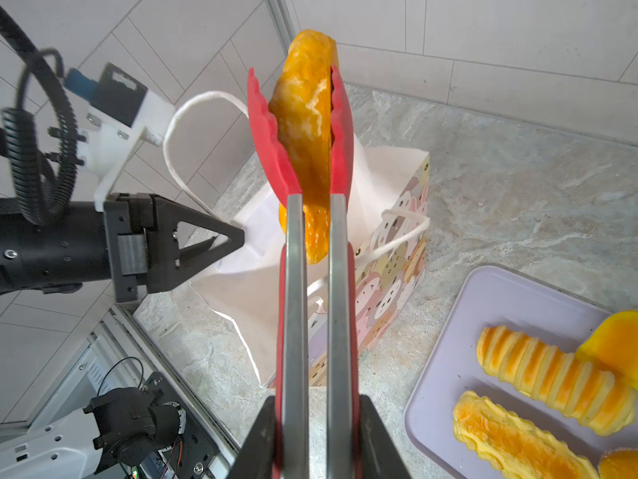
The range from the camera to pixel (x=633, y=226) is 38.5 centimeters.
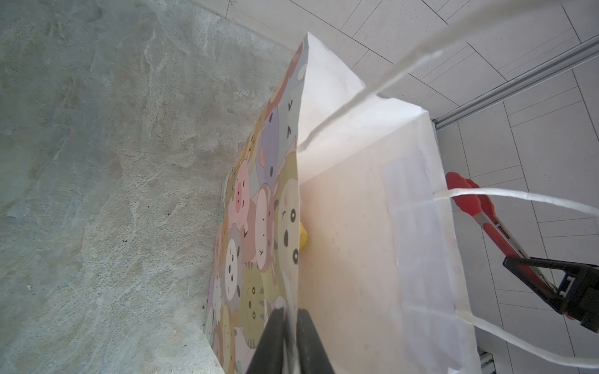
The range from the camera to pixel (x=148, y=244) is 27.8 centimeters.
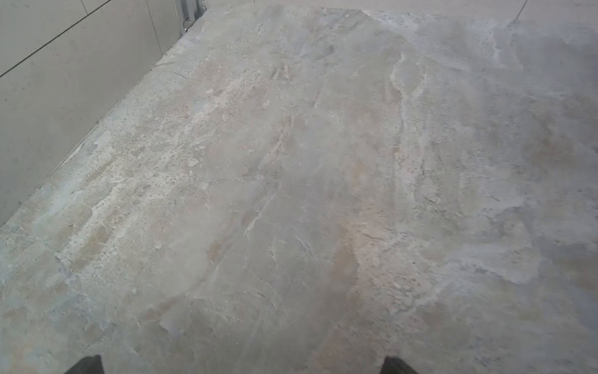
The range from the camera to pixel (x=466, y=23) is 35.8 centimeters.
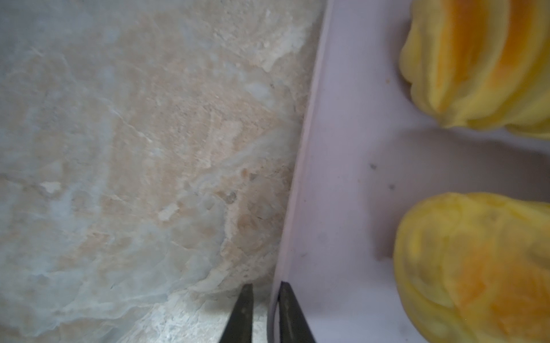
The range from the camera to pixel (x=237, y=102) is 10.1 centimeters.
